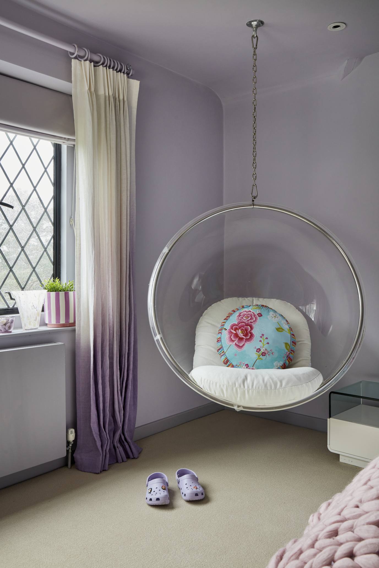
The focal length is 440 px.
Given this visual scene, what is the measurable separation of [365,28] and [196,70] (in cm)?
112

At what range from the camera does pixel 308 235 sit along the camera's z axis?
224 centimetres

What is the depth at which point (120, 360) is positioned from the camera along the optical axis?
263 cm

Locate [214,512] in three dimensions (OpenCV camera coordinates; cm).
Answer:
(11, 105, 204)

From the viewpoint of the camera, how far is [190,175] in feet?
10.7

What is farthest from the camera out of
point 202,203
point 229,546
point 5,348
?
point 202,203

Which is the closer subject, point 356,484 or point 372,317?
point 356,484

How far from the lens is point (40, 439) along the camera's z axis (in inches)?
91.9

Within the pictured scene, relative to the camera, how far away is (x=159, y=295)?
219cm

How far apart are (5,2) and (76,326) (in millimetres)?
1643

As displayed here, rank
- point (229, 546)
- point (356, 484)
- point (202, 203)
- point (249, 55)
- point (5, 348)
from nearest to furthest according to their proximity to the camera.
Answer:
point (356, 484)
point (229, 546)
point (5, 348)
point (249, 55)
point (202, 203)

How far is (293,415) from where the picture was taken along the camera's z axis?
3.22 meters

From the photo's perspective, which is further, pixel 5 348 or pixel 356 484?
pixel 5 348

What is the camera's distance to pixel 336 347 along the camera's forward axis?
83.9 inches

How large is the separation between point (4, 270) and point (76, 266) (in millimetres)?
422

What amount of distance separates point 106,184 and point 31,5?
0.93 m

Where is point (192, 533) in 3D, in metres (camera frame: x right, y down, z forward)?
(0.01, 1.06, 1.87)

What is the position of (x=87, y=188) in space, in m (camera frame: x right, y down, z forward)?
(-0.56, -0.53, 2.44)

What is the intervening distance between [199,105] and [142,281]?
1.43 m

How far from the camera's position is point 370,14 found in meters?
2.31

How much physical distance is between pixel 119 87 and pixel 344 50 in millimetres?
1397

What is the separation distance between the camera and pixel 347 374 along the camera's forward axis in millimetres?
2953

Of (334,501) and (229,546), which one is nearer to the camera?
(334,501)
